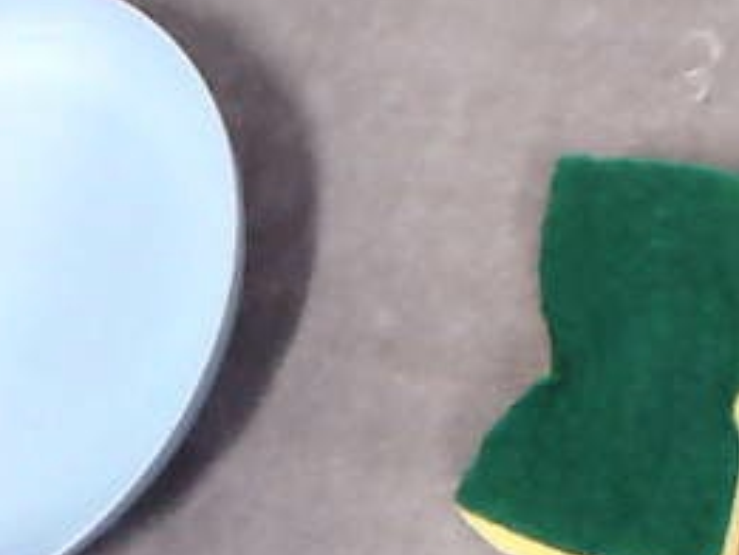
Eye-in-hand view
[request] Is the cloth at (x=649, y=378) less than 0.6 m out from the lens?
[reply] Yes.
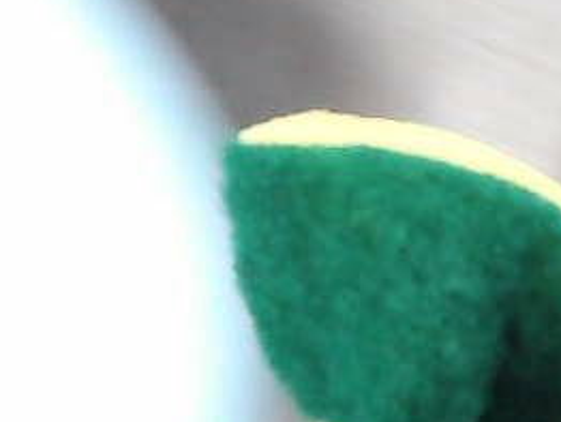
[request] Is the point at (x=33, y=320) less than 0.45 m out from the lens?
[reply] Yes.
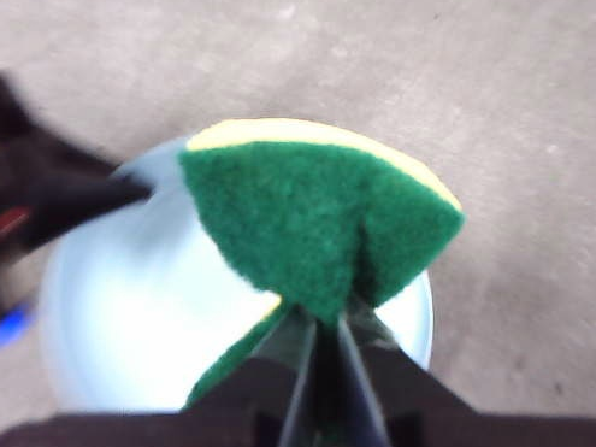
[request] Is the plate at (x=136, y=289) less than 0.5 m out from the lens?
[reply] Yes.
